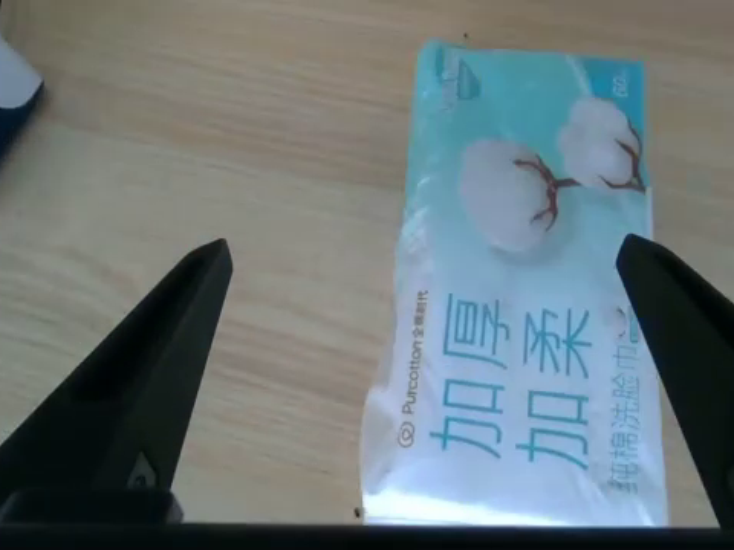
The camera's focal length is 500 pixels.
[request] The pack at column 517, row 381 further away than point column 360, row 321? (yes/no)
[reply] no
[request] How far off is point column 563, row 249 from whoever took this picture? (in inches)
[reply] about 7.7 in
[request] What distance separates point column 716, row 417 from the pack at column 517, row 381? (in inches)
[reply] about 3.8 in
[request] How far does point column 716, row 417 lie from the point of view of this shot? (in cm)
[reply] about 8.3 cm
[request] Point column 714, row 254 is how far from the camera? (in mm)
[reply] about 266 mm
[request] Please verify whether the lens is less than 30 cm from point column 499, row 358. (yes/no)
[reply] yes
